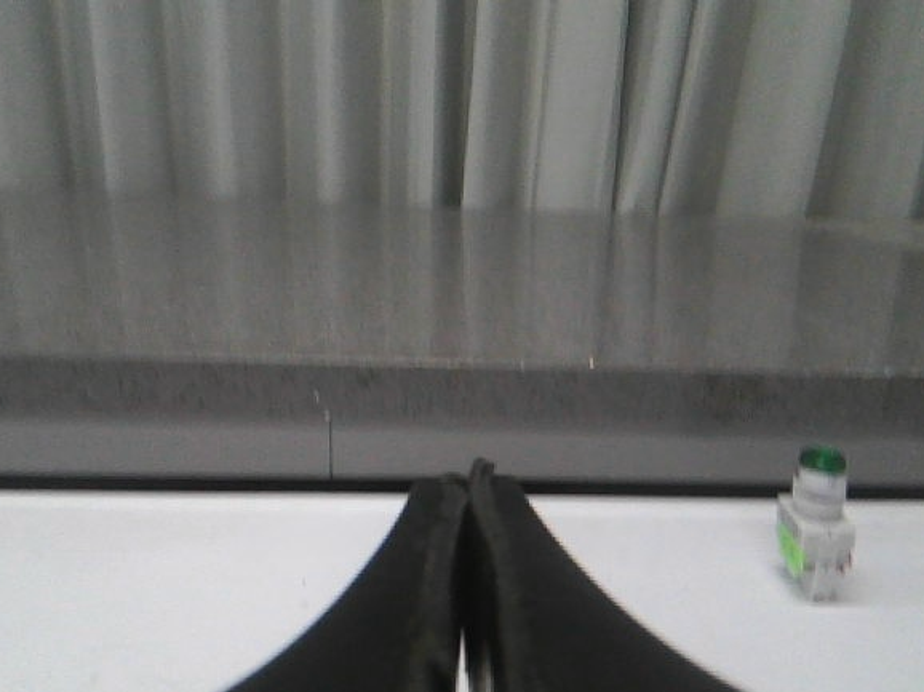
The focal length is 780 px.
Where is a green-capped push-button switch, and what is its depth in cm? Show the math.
Pixel: (817, 524)
Opposite edges: (816, 446), (816, 601)
Size in the image = 601 - 446 = 155 px
Real size: about 8.9 cm
Depth = focal length * real size / size in the image = 780 * 8.9 / 155 = 44.8 cm
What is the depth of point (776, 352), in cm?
55.9
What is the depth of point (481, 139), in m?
1.094
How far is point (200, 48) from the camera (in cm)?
105.8
